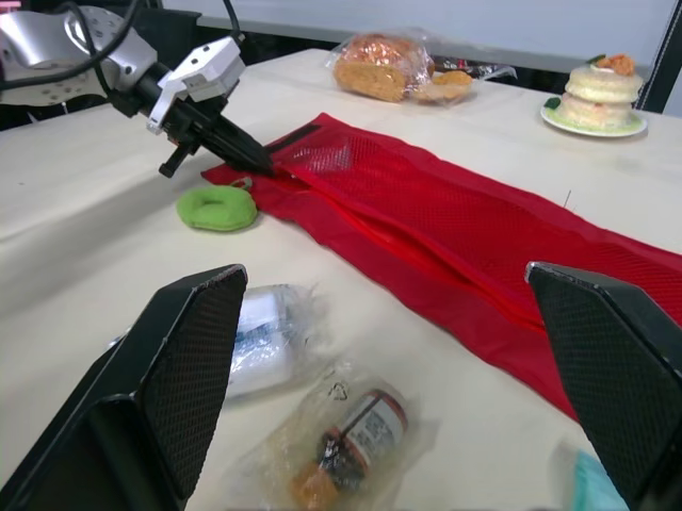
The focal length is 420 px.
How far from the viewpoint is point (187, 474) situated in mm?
68

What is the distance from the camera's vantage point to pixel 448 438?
21.4 centimetres

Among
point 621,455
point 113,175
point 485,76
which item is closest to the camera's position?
point 621,455

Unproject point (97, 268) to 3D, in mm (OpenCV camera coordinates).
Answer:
(-201, 12, 337)

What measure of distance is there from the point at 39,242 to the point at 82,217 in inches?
1.74

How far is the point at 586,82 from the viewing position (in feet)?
1.706

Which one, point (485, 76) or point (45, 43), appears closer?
point (45, 43)

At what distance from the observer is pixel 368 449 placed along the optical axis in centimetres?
19.9

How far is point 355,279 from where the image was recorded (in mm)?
323

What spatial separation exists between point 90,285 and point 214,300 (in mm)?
293

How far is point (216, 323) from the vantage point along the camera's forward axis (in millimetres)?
83

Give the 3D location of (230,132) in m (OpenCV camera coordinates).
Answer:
(-0.110, -0.117, 0.402)

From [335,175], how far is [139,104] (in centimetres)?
19.2

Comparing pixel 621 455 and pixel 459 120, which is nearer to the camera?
pixel 621 455

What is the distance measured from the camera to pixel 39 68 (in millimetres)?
309

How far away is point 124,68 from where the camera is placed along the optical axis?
353 mm

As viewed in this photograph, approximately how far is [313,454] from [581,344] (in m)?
0.156

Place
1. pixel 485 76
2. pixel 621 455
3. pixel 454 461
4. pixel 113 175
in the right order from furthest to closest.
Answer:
pixel 485 76 > pixel 113 175 > pixel 454 461 > pixel 621 455

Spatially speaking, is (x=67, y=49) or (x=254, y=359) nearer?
(x=254, y=359)

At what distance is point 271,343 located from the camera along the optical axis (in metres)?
0.242

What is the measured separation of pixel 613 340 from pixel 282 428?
183 mm

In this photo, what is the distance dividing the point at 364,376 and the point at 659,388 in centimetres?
19.3

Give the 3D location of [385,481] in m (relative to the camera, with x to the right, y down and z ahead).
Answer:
(0.019, 0.109, 0.198)
